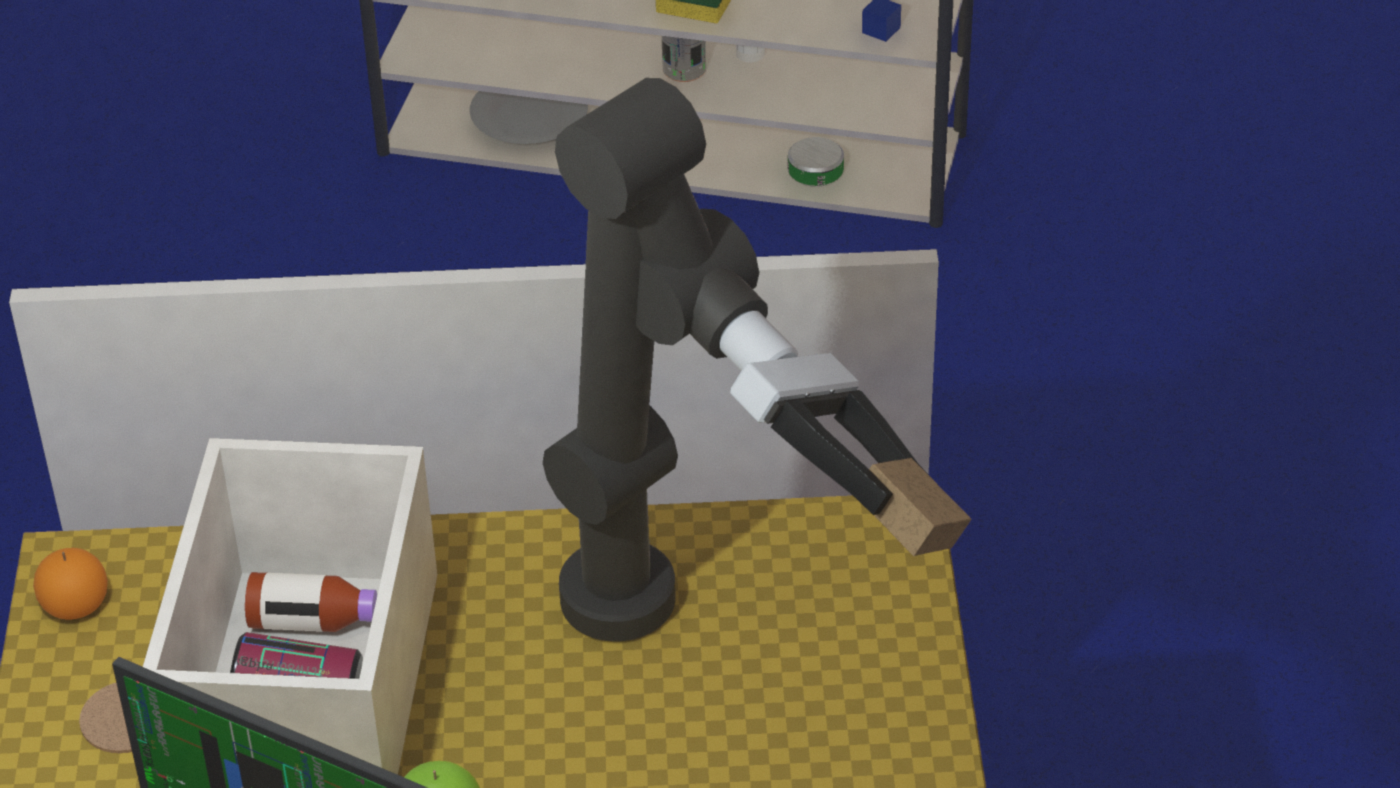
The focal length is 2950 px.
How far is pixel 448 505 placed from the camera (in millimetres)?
3140

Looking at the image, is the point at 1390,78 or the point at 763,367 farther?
the point at 1390,78

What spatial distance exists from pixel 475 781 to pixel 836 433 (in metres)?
0.686

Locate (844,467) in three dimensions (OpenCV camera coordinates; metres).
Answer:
(0.116, 0.059, 2.358)

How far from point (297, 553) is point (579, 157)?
0.627m

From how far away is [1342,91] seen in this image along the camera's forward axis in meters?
4.609

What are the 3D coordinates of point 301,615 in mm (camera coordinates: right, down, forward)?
(-372, 207, 2749)

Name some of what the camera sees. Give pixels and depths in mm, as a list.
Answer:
- box [918,508]: 2337 mm

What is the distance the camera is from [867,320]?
2.989 m

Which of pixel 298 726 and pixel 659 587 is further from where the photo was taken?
pixel 659 587

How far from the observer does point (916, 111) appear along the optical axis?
433.9 centimetres

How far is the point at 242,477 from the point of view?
2.751 meters

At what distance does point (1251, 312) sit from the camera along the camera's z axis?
4.227 metres

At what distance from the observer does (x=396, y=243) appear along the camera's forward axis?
4.377 metres

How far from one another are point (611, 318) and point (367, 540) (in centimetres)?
43.1

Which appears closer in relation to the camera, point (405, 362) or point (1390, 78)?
point (405, 362)

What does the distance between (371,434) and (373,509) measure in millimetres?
308

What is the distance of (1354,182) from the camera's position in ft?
14.572
